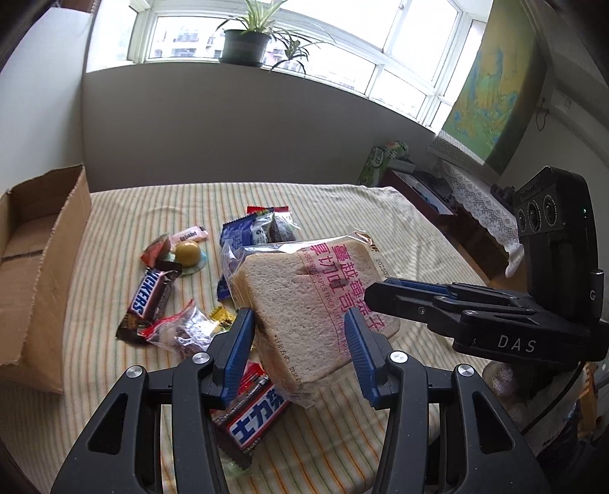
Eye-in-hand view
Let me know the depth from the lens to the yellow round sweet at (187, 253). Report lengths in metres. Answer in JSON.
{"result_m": 0.209}
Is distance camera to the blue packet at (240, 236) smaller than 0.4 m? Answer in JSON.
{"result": true}
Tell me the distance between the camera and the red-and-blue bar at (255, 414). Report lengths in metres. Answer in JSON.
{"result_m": 0.119}
